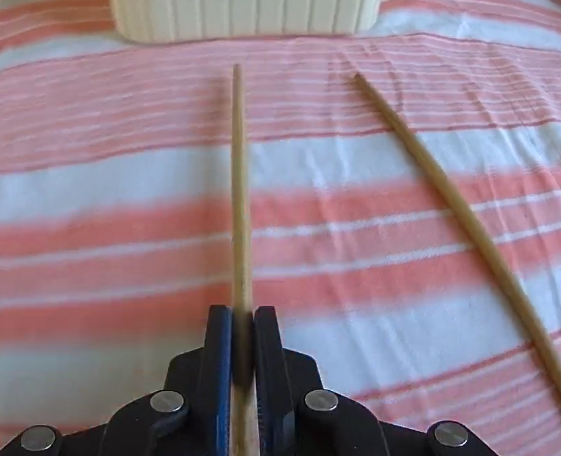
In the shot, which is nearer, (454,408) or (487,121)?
(454,408)

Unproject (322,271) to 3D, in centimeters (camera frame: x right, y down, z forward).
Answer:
(1.4, 1.5, 14.4)

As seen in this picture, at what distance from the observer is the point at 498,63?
232 mm

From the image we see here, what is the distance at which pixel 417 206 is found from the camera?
6.43 inches

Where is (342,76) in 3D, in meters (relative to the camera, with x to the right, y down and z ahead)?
(0.033, -0.077, 0.204)

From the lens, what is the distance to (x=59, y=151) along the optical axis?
161mm

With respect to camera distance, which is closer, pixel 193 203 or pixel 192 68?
pixel 193 203

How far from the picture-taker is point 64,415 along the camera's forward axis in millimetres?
107

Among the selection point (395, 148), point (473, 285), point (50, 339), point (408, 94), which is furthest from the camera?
point (408, 94)

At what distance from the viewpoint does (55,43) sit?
0.204m

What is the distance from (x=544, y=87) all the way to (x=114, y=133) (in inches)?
10.23

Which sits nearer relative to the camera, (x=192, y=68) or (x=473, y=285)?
(x=473, y=285)

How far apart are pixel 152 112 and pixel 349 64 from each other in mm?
107

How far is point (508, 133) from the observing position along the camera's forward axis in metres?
0.196

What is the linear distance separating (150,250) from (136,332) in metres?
0.030

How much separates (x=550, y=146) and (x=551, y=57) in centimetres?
11.6

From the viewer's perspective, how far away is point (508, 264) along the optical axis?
0.501ft

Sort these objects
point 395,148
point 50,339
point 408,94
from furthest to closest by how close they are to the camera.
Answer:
point 408,94, point 395,148, point 50,339

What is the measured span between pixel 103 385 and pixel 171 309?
0.109ft

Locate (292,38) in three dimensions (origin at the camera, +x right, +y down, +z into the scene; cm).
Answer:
(0.8, -10.6, 21.8)

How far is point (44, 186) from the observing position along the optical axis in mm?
151

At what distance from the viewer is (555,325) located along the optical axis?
13.9cm

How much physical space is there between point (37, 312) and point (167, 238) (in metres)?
0.054
